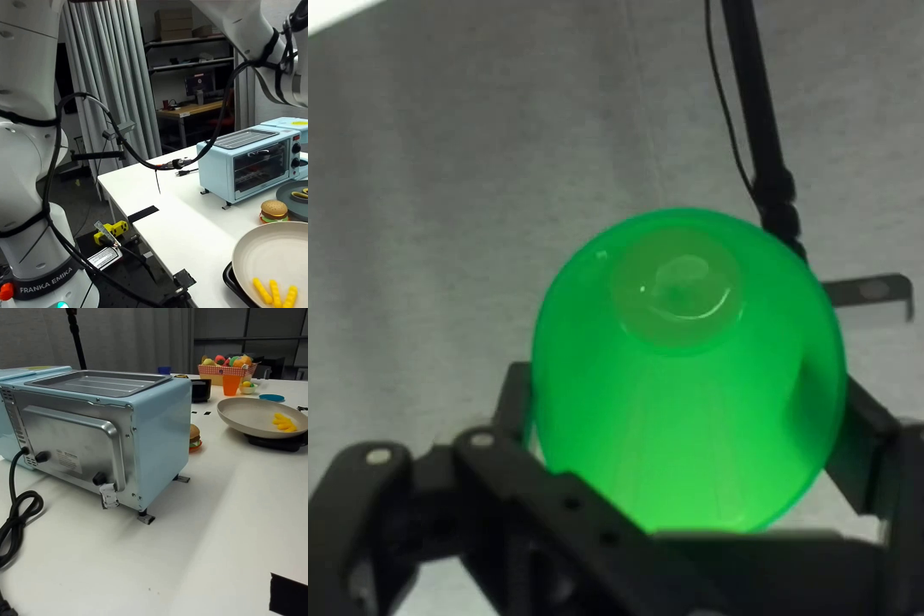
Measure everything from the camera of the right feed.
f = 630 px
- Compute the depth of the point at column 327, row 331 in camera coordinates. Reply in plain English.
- Seen from the camera, the point at column 327, row 331 lies at a depth of 40.0 in.
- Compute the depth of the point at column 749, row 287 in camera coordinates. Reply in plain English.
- Seen from the camera, the point at column 749, row 287 lies at a depth of 6.1 in.
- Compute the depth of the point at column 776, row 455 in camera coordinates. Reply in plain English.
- Seen from the camera, the point at column 776, row 455 lies at a depth of 6.0 in.
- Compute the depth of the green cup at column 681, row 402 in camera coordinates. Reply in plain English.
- Seen from the camera, the green cup at column 681, row 402 lies at a depth of 6.2 in.
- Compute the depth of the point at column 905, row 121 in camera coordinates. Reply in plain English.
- Seen from the camera, the point at column 905, row 121 lies at a depth of 33.7 in.
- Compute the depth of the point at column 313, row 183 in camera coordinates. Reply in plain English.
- Seen from the camera, the point at column 313, row 183 lies at a depth of 39.8 in.
